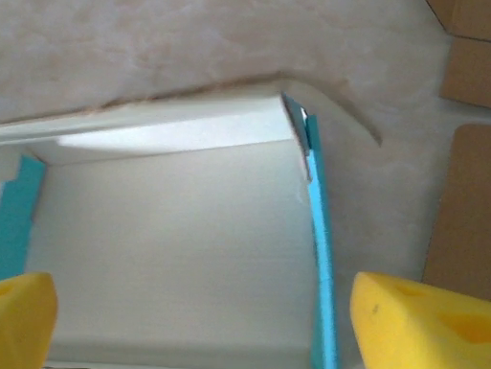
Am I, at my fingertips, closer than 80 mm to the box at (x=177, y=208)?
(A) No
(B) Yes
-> (A)
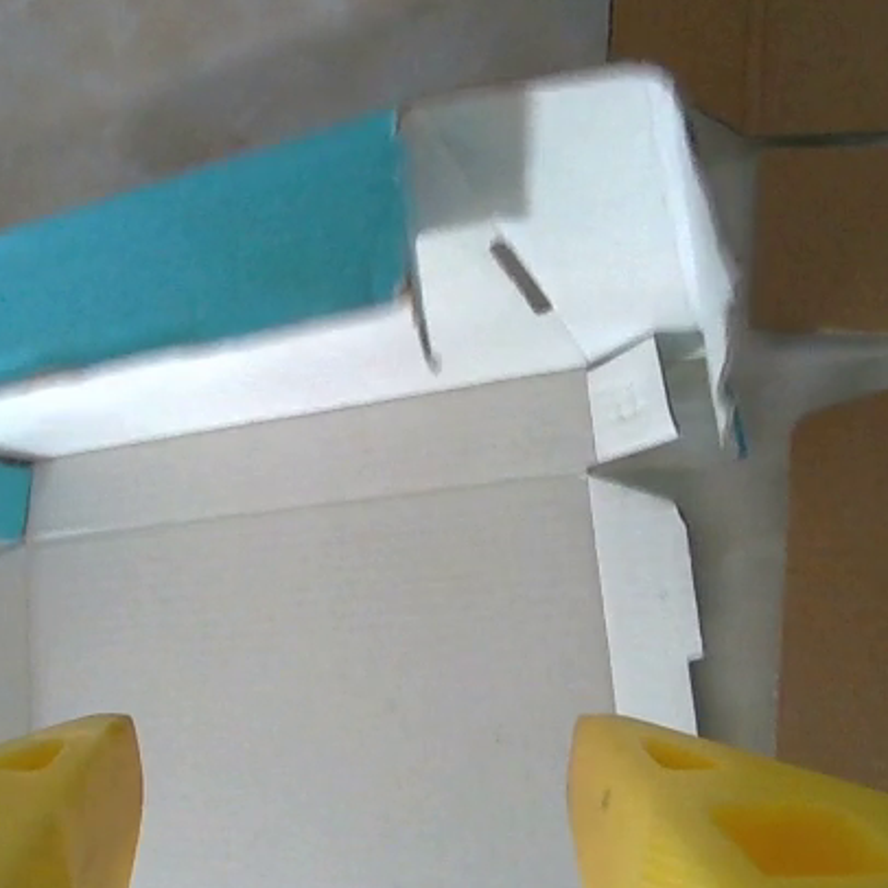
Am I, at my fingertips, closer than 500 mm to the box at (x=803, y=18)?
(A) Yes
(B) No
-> (A)
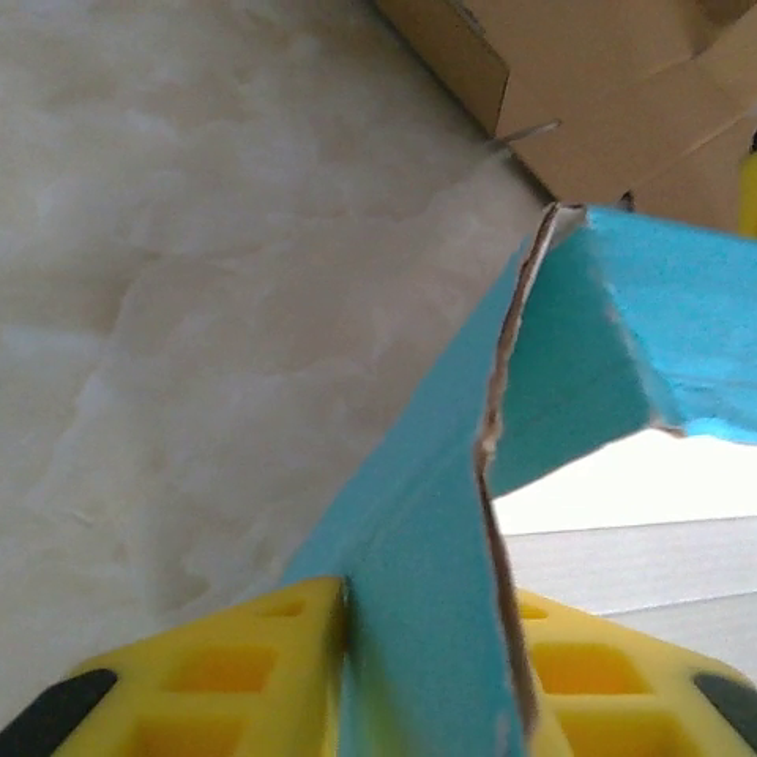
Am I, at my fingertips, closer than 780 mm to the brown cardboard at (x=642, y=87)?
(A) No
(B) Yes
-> (B)
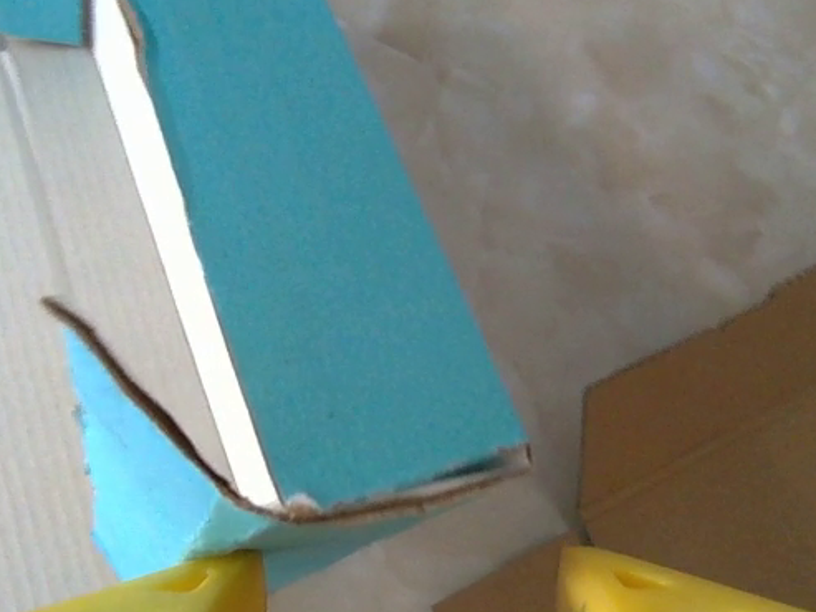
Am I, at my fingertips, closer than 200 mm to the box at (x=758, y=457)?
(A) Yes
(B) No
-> (A)
